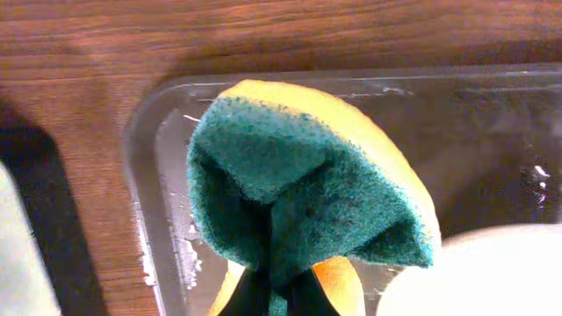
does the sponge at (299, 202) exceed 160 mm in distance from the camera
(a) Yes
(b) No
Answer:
b
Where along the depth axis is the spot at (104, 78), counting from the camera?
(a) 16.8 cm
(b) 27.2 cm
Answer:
a
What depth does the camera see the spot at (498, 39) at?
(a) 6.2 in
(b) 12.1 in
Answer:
a
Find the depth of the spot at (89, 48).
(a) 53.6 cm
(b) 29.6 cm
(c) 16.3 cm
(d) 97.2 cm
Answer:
c
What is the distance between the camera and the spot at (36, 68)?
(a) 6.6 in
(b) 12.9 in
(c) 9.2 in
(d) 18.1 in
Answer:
a
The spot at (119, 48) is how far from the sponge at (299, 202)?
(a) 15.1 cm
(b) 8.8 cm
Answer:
a
